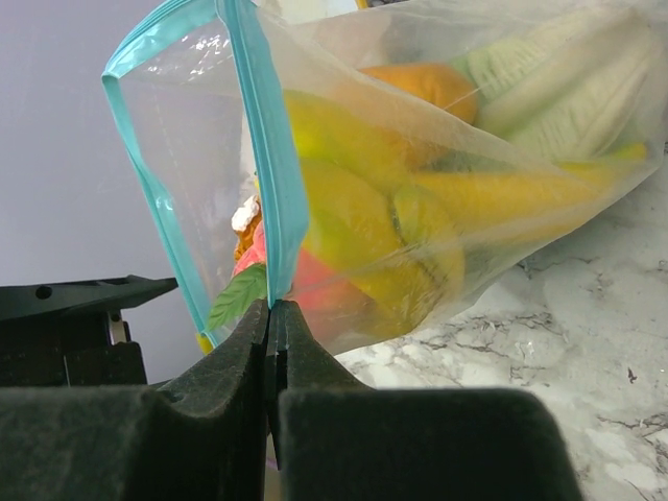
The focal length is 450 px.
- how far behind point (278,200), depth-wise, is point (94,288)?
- 11.5 centimeters
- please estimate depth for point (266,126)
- 13.1 centimeters
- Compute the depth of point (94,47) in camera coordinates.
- 62.7 centimeters
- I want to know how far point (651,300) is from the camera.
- 26.9 centimeters
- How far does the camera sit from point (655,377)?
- 26.8 centimeters
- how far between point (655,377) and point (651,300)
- 4.4 centimeters
